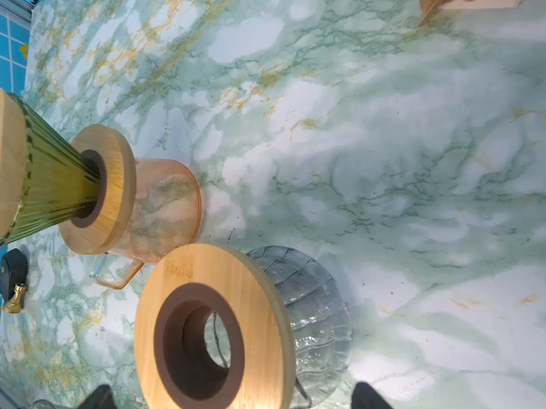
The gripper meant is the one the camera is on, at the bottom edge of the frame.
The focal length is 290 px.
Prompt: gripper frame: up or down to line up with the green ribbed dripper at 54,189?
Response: Up.

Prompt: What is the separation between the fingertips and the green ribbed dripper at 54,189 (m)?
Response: 0.165 meters.

